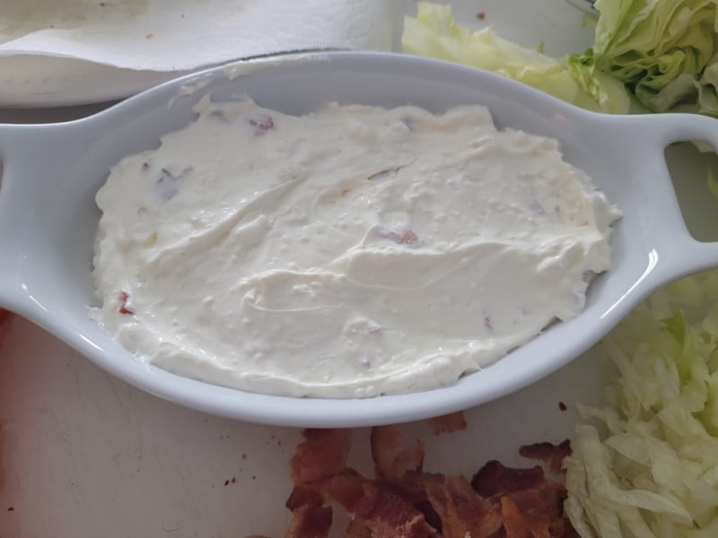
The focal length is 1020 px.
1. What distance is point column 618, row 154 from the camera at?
approx. 404 mm
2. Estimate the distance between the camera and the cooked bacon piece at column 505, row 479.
approx. 381 mm
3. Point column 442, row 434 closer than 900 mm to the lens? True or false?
true
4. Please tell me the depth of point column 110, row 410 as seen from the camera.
approx. 397 mm
